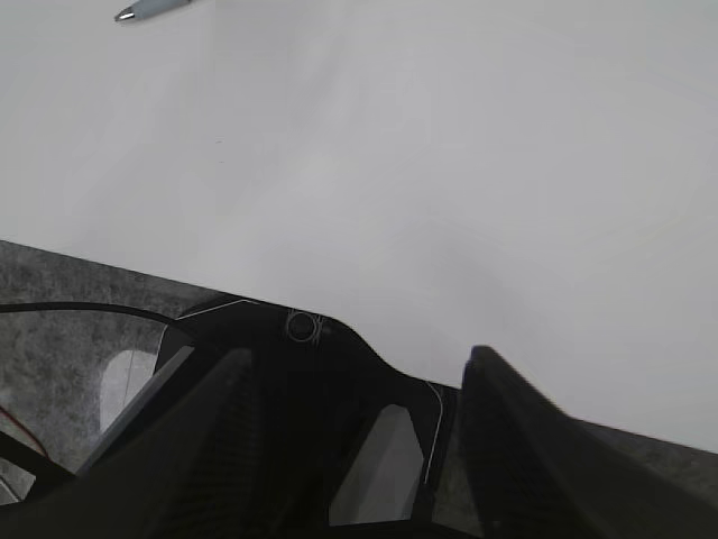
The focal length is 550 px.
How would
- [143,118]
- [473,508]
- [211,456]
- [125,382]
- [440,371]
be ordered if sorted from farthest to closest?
[125,382]
[473,508]
[143,118]
[440,371]
[211,456]

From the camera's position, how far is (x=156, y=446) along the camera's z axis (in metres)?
0.08

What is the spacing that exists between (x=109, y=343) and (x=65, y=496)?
1.27 m

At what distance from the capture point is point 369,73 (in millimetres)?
357

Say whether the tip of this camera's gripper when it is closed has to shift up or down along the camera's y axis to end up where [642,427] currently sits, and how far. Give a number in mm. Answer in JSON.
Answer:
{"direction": "down", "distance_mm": 79}

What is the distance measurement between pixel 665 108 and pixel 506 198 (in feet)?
0.34

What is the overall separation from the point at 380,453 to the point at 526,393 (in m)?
0.78

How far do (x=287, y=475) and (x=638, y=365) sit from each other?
496 millimetres

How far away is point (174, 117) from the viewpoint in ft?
1.25

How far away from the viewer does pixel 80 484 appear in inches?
2.77

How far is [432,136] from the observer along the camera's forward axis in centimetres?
34.9

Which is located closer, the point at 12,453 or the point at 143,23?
the point at 143,23

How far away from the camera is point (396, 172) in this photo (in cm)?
35.2

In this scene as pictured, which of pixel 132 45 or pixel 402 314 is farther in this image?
pixel 132 45

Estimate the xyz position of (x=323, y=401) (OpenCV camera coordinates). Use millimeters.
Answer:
(-57, 235, 847)

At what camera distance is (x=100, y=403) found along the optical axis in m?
1.21

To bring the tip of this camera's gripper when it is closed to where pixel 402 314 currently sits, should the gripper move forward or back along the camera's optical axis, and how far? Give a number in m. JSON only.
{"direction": "forward", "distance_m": 0.228}

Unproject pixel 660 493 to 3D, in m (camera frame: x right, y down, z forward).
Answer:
(0.036, 0.030, 0.068)

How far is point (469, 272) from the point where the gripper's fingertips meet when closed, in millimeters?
232

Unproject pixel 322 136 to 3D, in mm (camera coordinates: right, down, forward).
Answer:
(-25, -73, 361)

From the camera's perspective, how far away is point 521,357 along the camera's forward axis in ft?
1.10

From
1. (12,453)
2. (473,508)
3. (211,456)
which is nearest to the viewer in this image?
(211,456)

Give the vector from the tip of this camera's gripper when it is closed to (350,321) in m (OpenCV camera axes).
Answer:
(-0.005, 0.022, 0.234)

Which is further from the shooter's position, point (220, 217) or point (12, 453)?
point (12, 453)

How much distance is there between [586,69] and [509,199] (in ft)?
0.29

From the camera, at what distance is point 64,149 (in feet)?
1.29

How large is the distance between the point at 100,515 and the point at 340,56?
336mm
